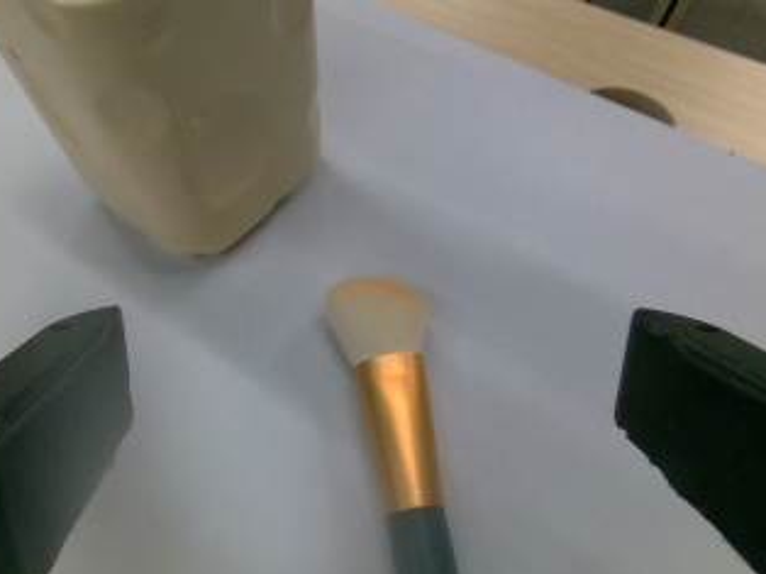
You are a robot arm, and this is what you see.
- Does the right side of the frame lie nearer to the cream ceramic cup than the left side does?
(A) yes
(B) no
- B
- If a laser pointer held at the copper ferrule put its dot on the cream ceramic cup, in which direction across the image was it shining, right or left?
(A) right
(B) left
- B
